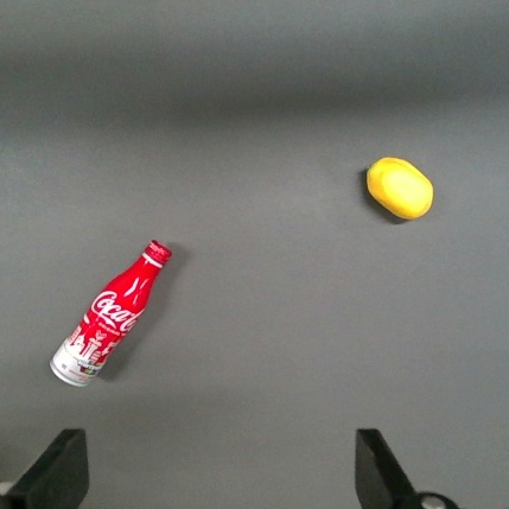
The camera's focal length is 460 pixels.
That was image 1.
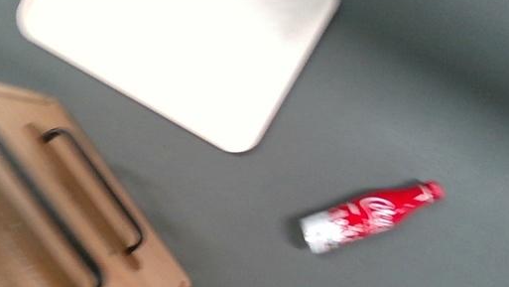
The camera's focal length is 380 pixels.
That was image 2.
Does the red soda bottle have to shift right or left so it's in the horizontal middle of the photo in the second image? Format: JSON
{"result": "left"}

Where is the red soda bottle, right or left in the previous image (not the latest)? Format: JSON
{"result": "left"}

